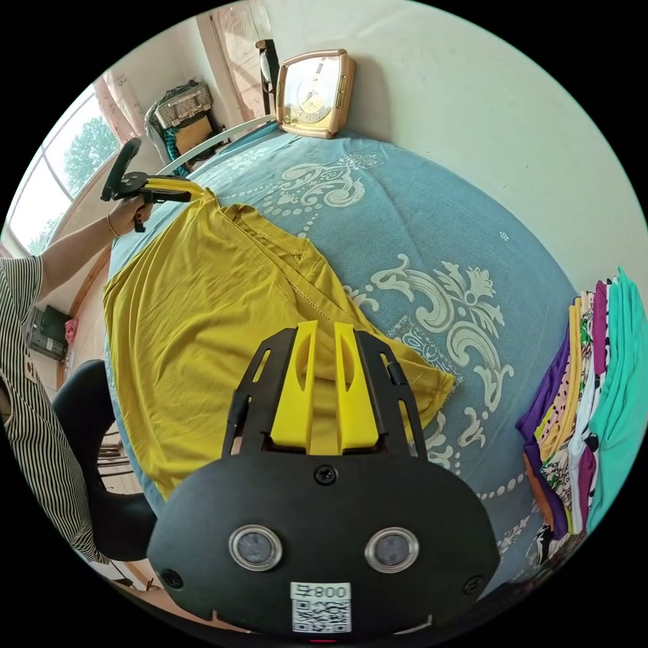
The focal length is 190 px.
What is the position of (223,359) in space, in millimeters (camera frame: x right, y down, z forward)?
(-158, 47, 259)

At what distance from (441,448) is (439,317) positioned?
0.196 meters

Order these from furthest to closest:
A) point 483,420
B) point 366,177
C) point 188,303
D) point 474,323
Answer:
point 366,177 → point 188,303 → point 474,323 → point 483,420

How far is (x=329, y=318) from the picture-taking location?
0.269 m

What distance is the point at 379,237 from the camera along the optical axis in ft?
1.069

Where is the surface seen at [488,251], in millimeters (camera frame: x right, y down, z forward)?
(344, -164, 292)

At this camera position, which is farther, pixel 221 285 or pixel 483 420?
pixel 221 285

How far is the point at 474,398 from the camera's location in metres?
0.220

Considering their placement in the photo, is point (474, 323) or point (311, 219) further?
point (311, 219)

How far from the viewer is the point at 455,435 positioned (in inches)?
8.16

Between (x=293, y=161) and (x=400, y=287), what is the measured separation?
572 millimetres

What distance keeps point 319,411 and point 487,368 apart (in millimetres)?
266

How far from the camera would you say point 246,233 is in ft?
1.136

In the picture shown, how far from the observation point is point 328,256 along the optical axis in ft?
1.057

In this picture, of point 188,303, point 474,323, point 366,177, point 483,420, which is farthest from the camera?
point 366,177

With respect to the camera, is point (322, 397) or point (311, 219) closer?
point (322, 397)

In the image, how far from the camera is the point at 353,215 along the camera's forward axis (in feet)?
1.154

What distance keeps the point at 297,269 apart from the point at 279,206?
0.213 metres

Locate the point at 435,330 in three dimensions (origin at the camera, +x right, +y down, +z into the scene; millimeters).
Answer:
(167, 3, 260)

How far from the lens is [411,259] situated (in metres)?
0.302

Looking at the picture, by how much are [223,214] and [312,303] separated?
35.0cm

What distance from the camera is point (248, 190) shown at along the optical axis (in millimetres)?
442

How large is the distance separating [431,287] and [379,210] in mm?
208
